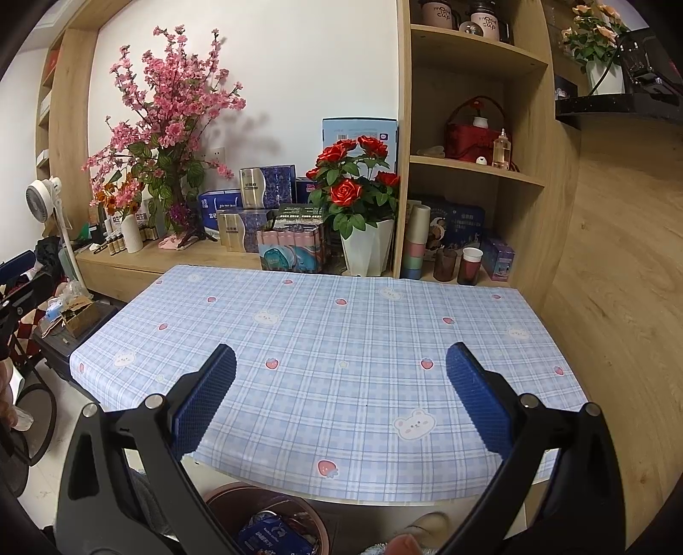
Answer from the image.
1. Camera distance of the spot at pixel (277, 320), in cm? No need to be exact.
Its depth is about 59 centimeters.
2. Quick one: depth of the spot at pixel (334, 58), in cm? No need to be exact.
78 centimeters from the camera.
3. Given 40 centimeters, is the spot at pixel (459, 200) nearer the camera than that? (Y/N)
N.
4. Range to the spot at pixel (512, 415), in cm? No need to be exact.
6 centimeters.
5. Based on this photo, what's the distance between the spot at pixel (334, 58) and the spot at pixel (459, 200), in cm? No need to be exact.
About 76 centimeters apart.
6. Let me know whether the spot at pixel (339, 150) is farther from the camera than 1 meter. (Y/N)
N.
